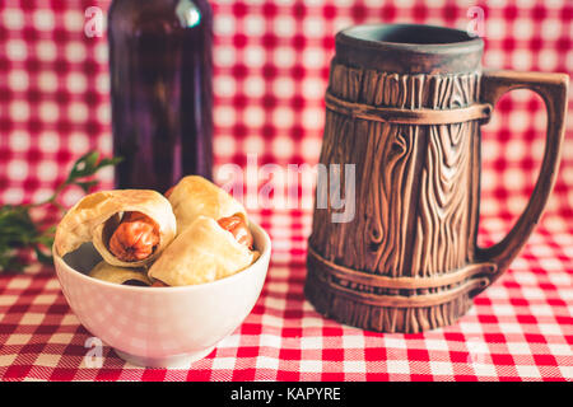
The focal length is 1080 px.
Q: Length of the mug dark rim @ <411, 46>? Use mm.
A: Around 81 mm
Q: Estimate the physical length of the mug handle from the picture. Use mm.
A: Around 128 mm
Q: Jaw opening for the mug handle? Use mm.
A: Around 54 mm
